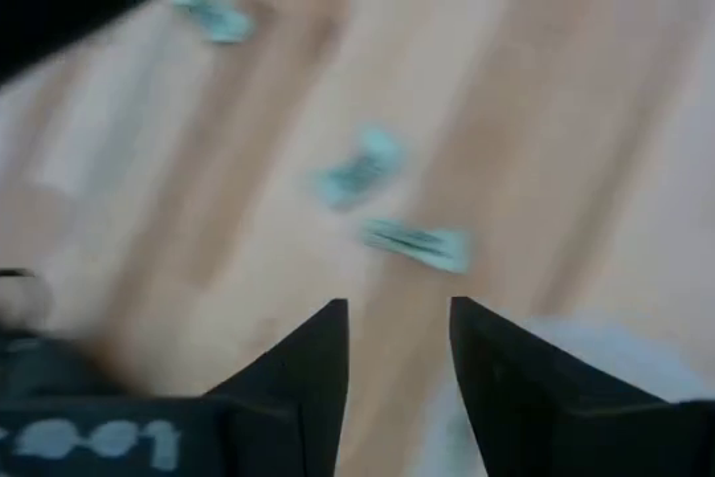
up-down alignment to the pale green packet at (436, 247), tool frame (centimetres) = down: 3.4
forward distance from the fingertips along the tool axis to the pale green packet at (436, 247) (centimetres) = 14.3
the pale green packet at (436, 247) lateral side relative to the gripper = right
